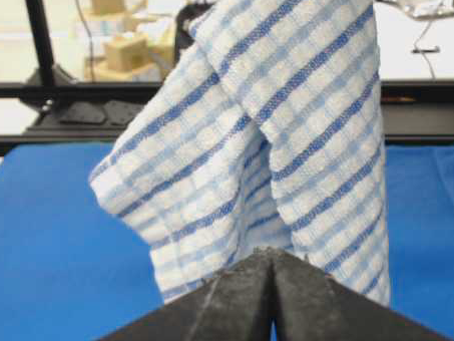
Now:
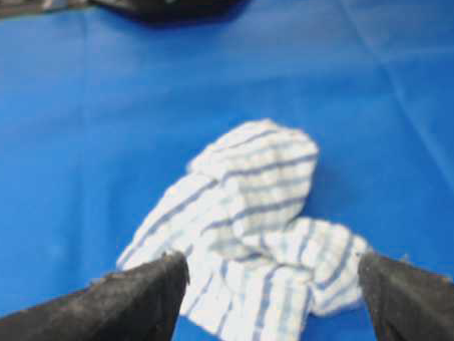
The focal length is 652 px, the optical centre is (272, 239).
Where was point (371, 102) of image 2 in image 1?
out of view
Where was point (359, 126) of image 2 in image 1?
[452, 320]
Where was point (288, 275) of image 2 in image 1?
out of view
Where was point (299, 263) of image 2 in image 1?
out of view
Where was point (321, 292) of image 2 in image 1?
out of view
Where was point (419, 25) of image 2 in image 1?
out of view
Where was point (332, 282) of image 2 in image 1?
out of view
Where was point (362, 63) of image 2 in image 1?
out of view
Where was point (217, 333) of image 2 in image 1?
out of view
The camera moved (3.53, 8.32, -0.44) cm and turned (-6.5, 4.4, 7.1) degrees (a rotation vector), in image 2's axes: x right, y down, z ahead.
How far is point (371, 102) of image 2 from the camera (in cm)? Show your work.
Same point in image 1: out of view, so can't triangulate
Depth ≈ 57.5 cm
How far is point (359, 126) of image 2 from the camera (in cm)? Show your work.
Same point in image 1: (452, 320)
Lens distortion: small
Without the rotation = (452, 320) rotated by (6.5, -4.4, -7.1) degrees = (402, 226)
Parallax in y = 226 − 126 = 100 px
Pixels from centre = 226 − 239 = -13 px
Depth = (focal length × move down − pixels from centre × move ahead) / parallax = (652 × 8.32 − (-13) × (-0.44)) / 100 = (5424.64 − 5.72) / 100 = 5418.92 / 100 = 54.2 cm
